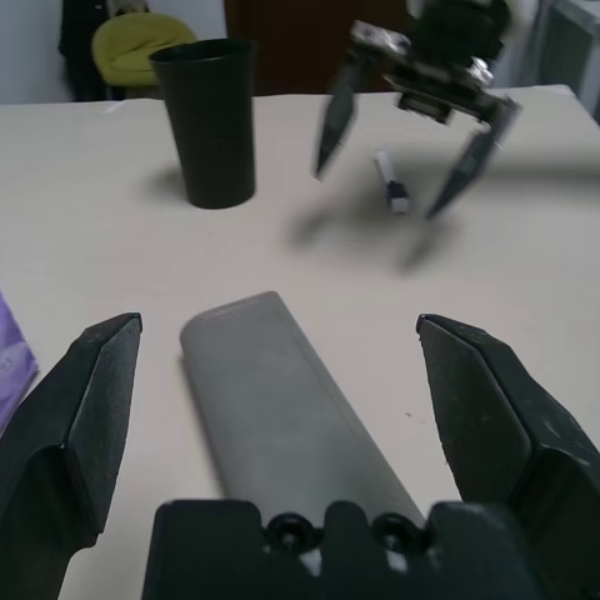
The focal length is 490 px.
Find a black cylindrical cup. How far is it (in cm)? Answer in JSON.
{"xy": [204, 78], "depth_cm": 34.7}
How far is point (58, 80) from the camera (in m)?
2.114
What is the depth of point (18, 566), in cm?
6.7
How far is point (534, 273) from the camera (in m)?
0.299
